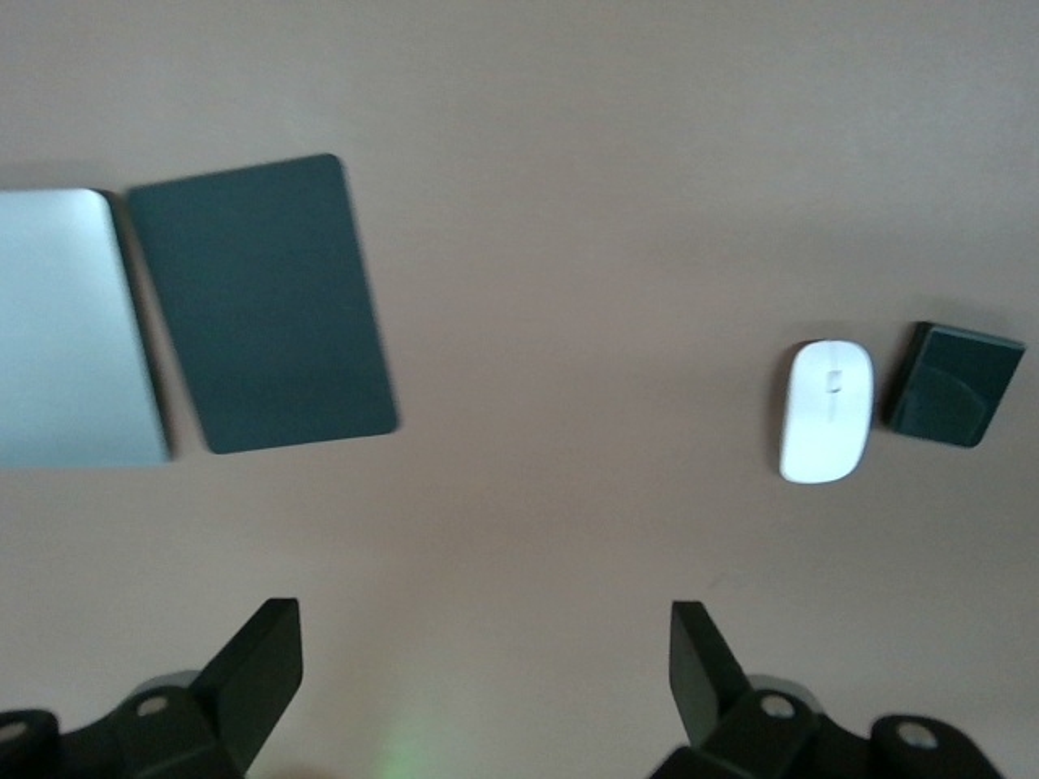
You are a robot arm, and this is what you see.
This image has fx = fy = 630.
1. Poking the closed silver laptop at (73, 325) so it moves away from the image's vertical centre line: right or left side?
right
2. If the closed silver laptop at (73, 325) is nudged a bit to the right in the camera view, does the horizontal gap between it and the black phone at (961, 383) shrink?
yes
